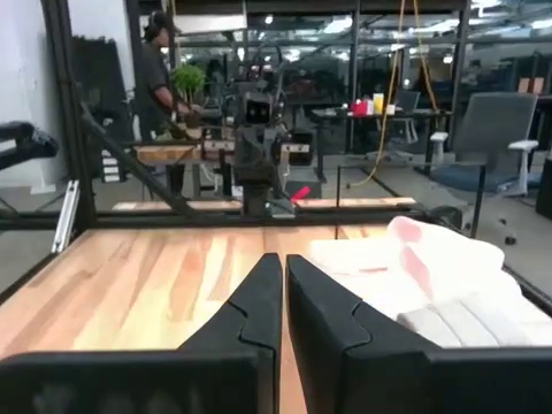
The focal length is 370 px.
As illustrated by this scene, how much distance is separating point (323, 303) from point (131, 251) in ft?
2.147

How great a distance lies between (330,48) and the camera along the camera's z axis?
15.495 ft

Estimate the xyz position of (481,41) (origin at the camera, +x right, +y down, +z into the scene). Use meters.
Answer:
(2.339, -1.887, 4.361)

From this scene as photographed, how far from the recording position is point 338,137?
4.837 meters

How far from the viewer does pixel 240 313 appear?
0.229ft

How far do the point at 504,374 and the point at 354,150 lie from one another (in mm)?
4973

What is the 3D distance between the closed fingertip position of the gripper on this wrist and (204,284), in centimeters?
47.3

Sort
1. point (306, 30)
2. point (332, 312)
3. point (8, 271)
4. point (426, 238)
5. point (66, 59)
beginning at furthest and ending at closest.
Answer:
point (306, 30) > point (66, 59) > point (8, 271) > point (426, 238) > point (332, 312)

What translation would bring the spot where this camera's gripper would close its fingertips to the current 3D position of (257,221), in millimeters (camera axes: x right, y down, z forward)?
(-46, 12, 679)

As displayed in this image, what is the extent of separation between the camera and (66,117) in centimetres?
69.5

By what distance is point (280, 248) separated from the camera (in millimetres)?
684

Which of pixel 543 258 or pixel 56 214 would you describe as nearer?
pixel 56 214

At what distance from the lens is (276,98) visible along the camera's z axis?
0.619 meters

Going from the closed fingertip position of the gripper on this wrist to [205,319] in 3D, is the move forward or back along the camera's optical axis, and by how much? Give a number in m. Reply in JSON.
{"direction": "forward", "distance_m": 0.369}

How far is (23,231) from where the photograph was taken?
0.769 metres

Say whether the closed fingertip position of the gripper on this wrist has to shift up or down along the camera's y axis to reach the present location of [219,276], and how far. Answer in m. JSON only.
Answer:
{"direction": "down", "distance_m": 0.092}

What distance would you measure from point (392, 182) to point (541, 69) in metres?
1.825

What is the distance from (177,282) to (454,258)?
382mm

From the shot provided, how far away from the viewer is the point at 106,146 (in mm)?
722

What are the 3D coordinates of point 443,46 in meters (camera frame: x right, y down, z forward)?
(1.985, -1.912, 4.528)

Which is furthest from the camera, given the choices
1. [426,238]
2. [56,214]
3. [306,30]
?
[306,30]

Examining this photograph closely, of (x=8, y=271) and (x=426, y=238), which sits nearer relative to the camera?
(x=426, y=238)

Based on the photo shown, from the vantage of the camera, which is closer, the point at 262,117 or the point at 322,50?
the point at 262,117

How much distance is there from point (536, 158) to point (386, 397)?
13.758ft

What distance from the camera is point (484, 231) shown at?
2957 mm

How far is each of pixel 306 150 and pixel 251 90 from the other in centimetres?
13.5

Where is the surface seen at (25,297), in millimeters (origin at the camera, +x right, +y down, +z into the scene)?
(-358, 129, 515)
